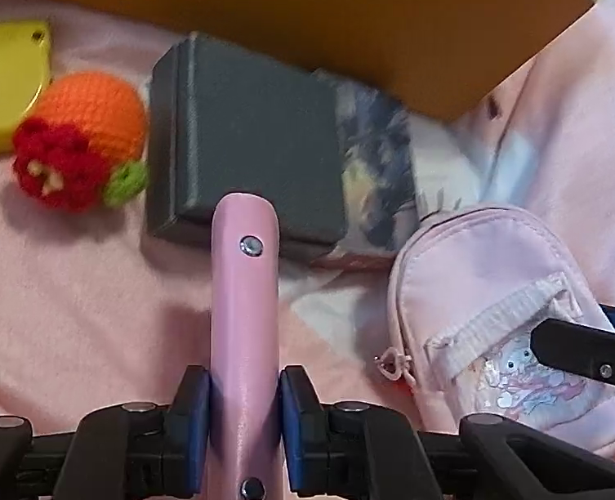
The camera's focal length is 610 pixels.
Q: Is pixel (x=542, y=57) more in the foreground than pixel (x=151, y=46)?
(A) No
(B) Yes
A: (A) No
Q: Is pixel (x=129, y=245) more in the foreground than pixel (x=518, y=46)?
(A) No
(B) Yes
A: (B) Yes
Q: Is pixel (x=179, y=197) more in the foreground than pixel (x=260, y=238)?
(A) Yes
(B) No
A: (B) No
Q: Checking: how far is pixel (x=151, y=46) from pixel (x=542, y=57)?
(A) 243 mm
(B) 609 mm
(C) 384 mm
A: (A) 243 mm
